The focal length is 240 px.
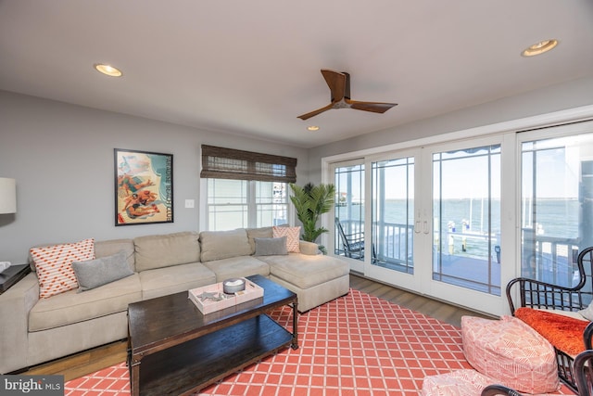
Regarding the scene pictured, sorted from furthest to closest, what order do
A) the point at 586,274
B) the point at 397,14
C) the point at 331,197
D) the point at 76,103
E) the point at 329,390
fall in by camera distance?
the point at 331,197 → the point at 76,103 → the point at 586,274 → the point at 329,390 → the point at 397,14

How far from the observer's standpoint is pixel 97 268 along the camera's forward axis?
7.56 ft

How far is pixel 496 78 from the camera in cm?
214

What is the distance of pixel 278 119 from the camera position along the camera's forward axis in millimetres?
3260

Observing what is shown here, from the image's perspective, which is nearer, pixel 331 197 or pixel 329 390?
pixel 329 390

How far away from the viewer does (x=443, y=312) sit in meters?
2.84

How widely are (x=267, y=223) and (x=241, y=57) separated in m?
3.10

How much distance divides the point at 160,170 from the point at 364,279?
359 cm

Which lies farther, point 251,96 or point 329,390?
point 251,96

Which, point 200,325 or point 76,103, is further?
point 76,103

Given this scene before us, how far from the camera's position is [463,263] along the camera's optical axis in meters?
3.03

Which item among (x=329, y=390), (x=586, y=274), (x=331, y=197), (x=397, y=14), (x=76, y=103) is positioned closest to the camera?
(x=397, y=14)

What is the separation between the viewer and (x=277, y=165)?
4555 mm

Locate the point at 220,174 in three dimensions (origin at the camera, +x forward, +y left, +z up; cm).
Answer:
(386, 124, 38)

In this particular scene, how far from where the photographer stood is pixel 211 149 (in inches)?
146

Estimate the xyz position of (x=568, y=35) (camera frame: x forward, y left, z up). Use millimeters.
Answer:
(1579, -1821, 1086)

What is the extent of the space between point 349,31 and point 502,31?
3.24 feet

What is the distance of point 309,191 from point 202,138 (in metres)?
2.19

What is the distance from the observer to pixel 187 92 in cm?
245

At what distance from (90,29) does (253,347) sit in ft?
8.47

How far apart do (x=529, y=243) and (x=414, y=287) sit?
1.43m

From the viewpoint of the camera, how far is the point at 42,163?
8.48 feet

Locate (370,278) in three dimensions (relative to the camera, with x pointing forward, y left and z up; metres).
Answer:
(3.97, -1.24, -1.36)
